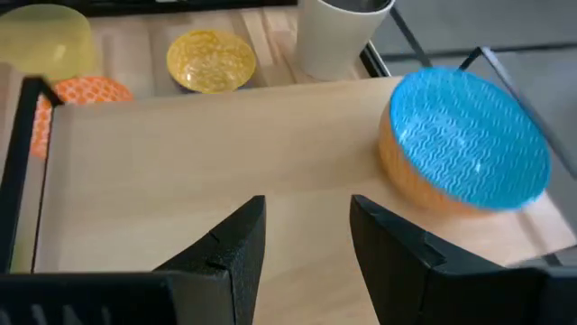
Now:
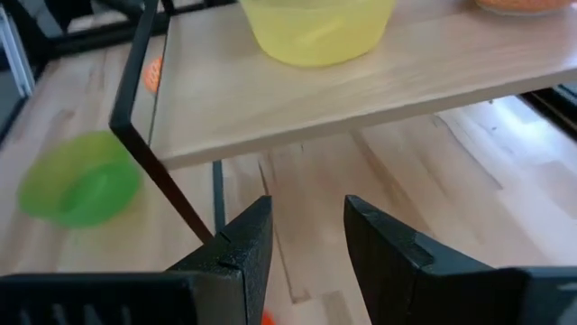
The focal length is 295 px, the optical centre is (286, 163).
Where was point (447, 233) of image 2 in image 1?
out of view
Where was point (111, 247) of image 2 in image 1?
out of view
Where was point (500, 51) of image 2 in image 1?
hidden
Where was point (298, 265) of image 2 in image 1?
out of view
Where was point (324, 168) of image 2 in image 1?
hidden
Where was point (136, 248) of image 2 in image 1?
out of view
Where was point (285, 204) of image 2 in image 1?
hidden
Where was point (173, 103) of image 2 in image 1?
hidden
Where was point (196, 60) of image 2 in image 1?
[90, 207]
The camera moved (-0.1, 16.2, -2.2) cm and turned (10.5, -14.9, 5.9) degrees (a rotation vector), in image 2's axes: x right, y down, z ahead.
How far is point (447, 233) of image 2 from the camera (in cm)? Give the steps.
In image 1: out of view, so can't triangulate
Depth ~ 27.6 cm
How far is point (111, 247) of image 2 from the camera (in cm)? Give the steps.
In image 1: out of view, so can't triangulate
Depth ~ 30.8 cm
